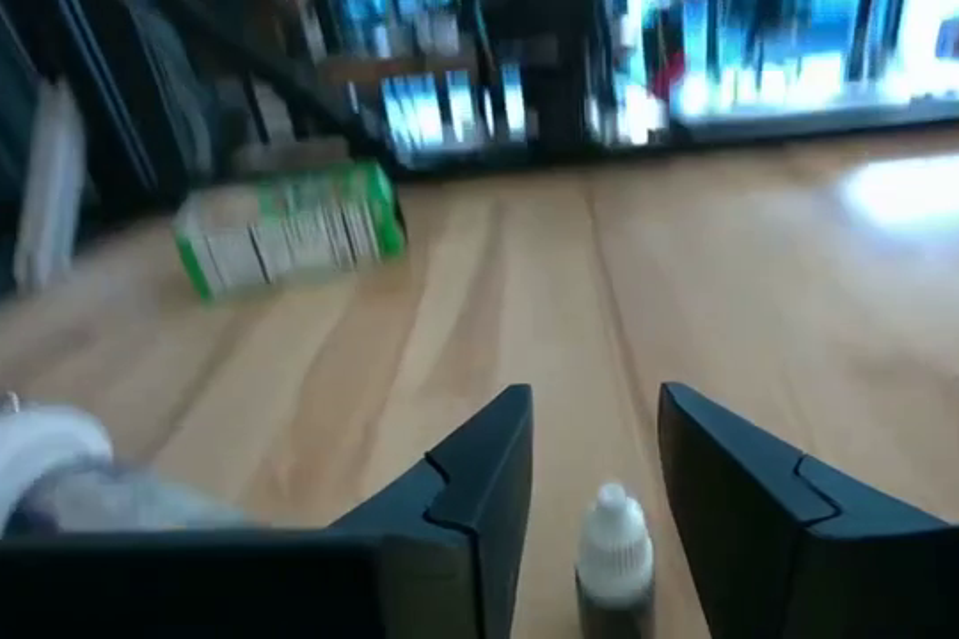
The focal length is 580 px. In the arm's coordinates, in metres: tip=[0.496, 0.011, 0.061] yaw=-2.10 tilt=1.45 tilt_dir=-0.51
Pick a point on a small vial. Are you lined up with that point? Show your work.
Small vial: pixel (611, 551)
Going straight down, the gripper lands at: (621, 526)
Error right in the picture ≈ -0.003 m
Error up in the picture ≈ -0.003 m
Picture right, in the arm's axes = (cos(yaw), sin(yaw)) = (cos(-2.10), sin(-2.10)) = (-0.505, -0.863)
Picture up, in the arm's axes = (-sin(yaw), cos(yaw)) = (0.863, -0.505)
Move = error right × picture right + error up × picture up = -0.003 × (-0.505, -0.863) + (-0.003) × (0.863, -0.505) = (-0.001, 0.004) m
New position = tip + move = (0.496, 0.011) + (-0.001, 0.004) = (0.495, 0.015) m
Distance to move = √((-0.001)² + 0.004²) = 0.004 m
Lined up (within 0.02 m)? 0.004 < 0.02, so yes
